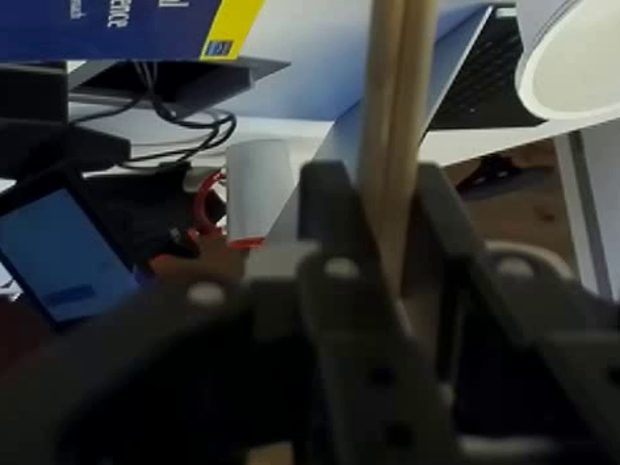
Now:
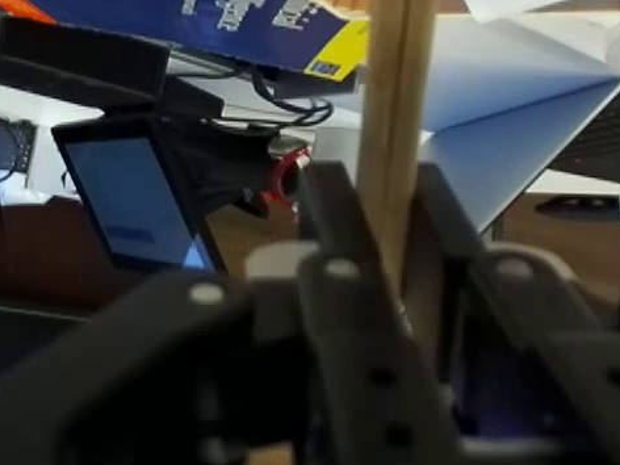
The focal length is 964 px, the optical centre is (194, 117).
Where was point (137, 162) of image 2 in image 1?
[61, 218]
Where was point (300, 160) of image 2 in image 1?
[217, 189]
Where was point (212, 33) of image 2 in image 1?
[104, 35]
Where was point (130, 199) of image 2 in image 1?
[63, 258]
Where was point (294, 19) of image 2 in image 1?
out of view
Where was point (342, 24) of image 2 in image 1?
out of view
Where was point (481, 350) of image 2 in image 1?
on the gripper
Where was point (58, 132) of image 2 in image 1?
out of view
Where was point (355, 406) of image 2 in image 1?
on the gripper
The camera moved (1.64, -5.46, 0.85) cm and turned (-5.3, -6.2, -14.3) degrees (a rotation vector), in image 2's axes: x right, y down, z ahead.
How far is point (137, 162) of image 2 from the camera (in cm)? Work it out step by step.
In image 1: (61, 218)
Lens distortion: small
With the camera's turn undone = (61, 218) rotated by (5.3, 6.2, 14.3) degrees = (156, 106)
Parallax in y = 106 − 162 = -56 px
Pixels from centre = 106 − 117 = -11 px
Depth = (focal length × move down − pixels from centre × move ahead) ÷ parallax = (964 × (-5.46) − (-11) × 0.85) ÷ (-56) = (-5263.44 − (-9.35)) ÷ (-56) = -5254.09 ÷ (-56) = 93.8 cm
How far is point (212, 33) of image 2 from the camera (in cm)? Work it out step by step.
In image 1: (104, 35)
Lens distortion: small
With the camera's turn undone = (104, 35) rotated by (5.3, 6.2, 14.3) degrees = (242, -62)
Parallax in y = -62 − 33 = -95 px
Pixels from centre = -62 − 117 = -179 px
Depth = (focal length × move down − pixels from centre × move ahead) ÷ parallax = (964 × (-5.46) − (-179) × 0.85) ÷ (-95) = (-5263.44 − (-152.15)) ÷ (-95) = -5111.29 ÷ (-95) = 53.8 cm
